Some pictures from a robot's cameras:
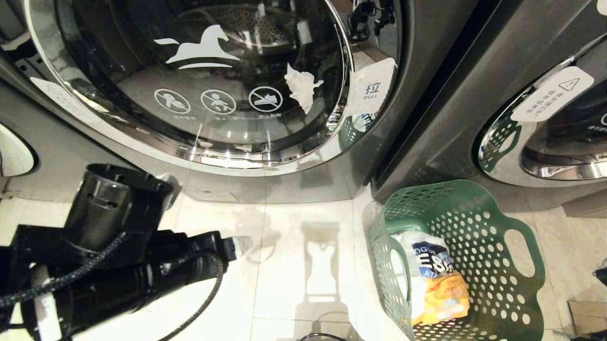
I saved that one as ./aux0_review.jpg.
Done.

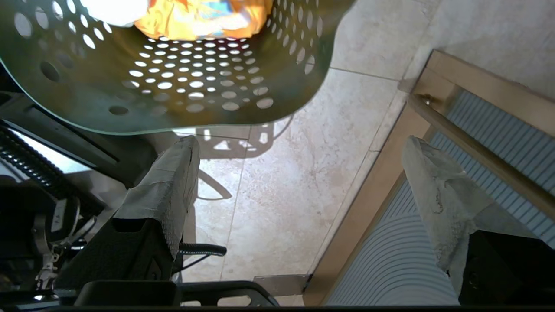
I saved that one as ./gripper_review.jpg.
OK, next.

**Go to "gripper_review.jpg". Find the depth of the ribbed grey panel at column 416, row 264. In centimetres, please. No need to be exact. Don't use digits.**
Sixty centimetres.

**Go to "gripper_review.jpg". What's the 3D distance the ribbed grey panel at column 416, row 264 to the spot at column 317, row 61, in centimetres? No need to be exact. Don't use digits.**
Fifty-one centimetres.

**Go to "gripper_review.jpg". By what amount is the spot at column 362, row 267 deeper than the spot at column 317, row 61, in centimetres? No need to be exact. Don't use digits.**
Forty-seven centimetres.

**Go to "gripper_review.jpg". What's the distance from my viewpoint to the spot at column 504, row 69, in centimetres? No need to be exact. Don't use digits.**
Seventy-four centimetres.

